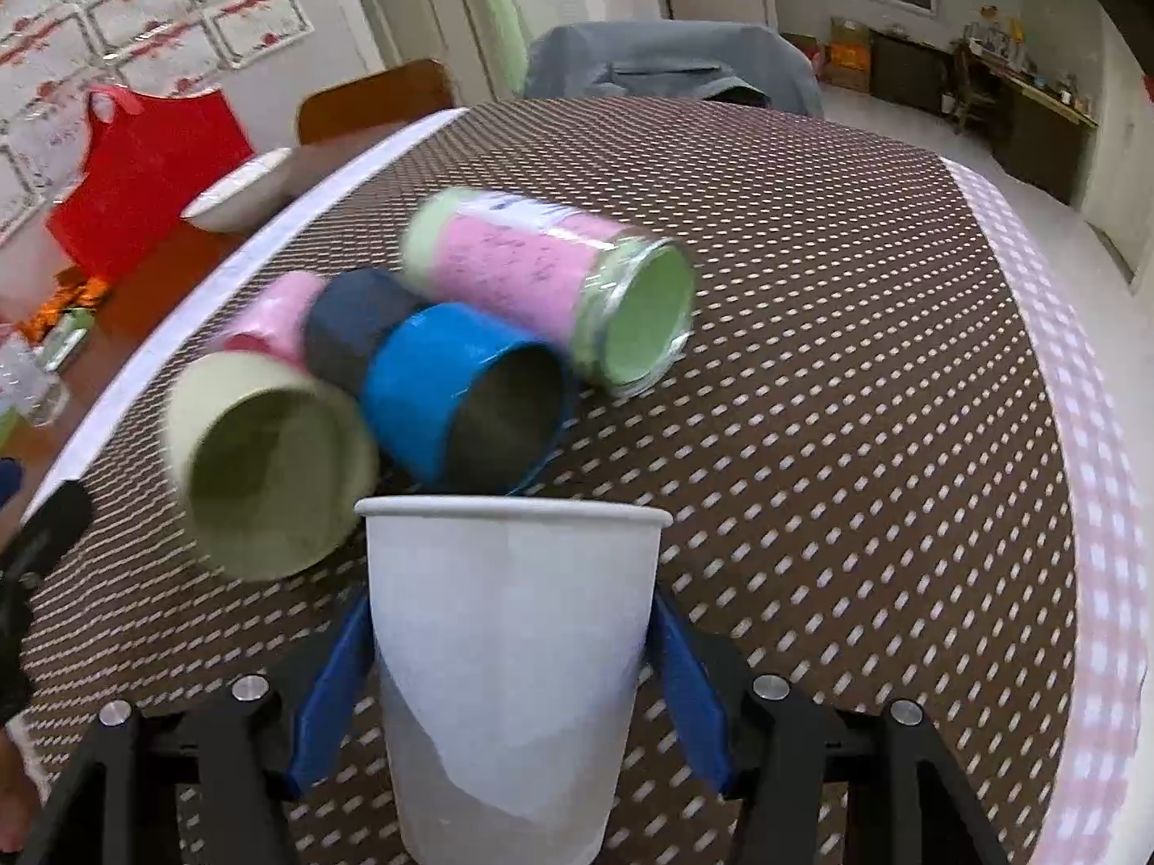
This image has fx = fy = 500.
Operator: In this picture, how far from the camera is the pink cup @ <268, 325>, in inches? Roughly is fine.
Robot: 8 in
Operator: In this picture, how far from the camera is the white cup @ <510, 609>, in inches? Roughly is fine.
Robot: 3 in
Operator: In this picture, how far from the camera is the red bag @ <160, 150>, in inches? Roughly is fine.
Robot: 23 in
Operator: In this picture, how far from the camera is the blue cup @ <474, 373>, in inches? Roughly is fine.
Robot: 6 in
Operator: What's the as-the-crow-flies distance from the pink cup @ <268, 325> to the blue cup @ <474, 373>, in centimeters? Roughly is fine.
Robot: 13 cm
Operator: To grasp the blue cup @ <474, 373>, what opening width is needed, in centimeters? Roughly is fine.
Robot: 8 cm
